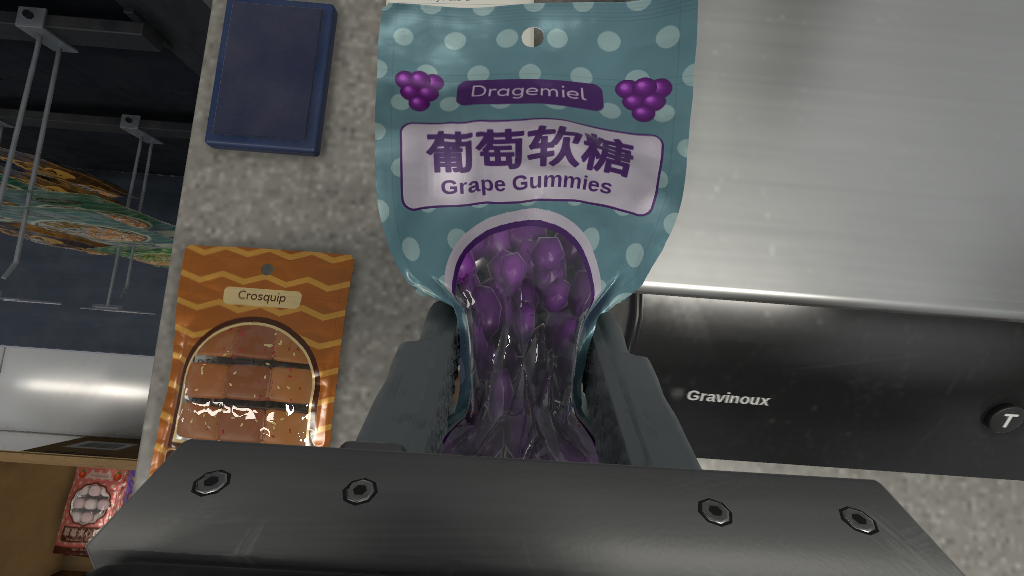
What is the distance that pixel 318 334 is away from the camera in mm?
305

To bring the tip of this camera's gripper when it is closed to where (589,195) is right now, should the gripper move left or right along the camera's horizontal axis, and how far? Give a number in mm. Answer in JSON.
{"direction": "right", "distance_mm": 21}

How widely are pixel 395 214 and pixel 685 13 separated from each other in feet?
0.393

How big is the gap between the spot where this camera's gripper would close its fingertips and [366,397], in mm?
186

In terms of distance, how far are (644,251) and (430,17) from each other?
118 millimetres

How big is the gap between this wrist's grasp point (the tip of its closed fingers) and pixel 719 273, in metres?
0.110

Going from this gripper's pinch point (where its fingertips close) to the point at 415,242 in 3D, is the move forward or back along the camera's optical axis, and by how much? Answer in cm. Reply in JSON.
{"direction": "back", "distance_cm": 2.0}

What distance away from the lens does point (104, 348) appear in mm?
1019

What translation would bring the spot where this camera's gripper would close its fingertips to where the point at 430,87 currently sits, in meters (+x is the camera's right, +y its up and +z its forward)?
(-0.032, 0.086, 0.006)

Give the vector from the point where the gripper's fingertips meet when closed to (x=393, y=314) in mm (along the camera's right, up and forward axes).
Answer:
(-83, -3, 154)

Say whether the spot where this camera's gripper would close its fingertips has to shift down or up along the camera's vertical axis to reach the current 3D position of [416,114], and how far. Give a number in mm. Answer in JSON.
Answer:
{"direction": "up", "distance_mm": 74}

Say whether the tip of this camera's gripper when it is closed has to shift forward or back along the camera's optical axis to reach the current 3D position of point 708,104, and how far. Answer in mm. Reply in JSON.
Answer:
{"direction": "forward", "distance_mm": 66}

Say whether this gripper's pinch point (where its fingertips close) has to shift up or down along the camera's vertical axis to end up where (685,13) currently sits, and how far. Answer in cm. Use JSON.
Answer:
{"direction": "up", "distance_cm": 10.9}

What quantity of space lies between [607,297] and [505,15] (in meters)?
0.114

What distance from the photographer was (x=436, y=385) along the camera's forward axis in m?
0.114

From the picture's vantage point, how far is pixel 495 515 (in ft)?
0.212

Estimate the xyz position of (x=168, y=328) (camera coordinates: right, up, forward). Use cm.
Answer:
(-22.6, -2.7, 31.2)

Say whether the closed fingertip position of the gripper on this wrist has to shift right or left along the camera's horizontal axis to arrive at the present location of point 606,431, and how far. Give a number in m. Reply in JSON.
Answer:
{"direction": "right", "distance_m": 0.020}

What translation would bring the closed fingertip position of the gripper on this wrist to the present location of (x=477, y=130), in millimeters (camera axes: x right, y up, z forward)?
(-15, 67, -6)

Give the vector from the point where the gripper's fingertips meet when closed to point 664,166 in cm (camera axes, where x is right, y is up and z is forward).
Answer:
(4.6, 5.4, -1.0)
